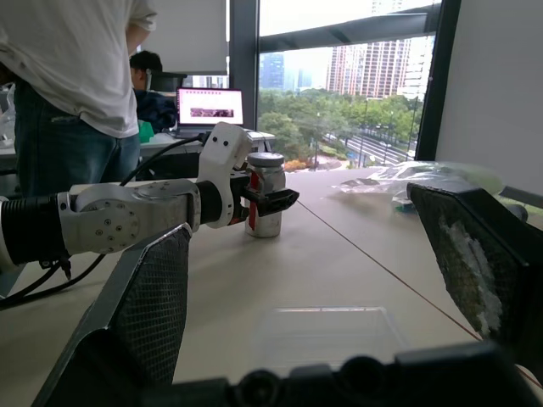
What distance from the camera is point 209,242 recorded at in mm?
447

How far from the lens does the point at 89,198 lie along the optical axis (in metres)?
0.285

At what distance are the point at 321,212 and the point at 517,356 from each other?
20.90 inches

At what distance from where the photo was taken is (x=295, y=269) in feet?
1.324

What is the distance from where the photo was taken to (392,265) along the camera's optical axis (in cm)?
42.4

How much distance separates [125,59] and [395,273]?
0.932m

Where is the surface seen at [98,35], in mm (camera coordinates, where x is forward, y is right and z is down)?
(910, -465, -464)

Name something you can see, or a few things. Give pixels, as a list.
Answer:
- open laptop (208, 105)

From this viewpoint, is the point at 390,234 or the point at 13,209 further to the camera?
the point at 390,234

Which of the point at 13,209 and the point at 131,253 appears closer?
the point at 131,253

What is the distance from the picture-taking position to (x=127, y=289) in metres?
0.067

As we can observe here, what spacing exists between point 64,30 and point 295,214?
818mm

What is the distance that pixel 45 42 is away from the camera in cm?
86.9

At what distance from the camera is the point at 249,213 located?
18.01 inches

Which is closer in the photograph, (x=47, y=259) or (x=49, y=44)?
(x=47, y=259)

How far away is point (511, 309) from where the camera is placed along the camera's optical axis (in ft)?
0.202

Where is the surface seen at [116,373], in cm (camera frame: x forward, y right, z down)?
(6.2, -2.8, 3.2)

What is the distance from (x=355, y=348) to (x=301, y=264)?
5.79 inches
